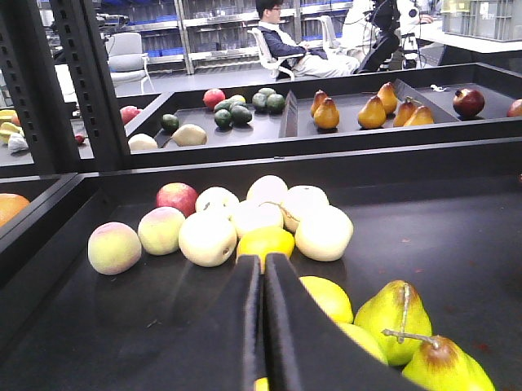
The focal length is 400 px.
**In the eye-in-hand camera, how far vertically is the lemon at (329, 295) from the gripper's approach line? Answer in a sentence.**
Moving 20.1 centimetres down aligns it.

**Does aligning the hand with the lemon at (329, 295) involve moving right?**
yes

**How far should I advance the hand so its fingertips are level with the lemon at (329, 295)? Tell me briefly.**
26.4 centimetres forward.

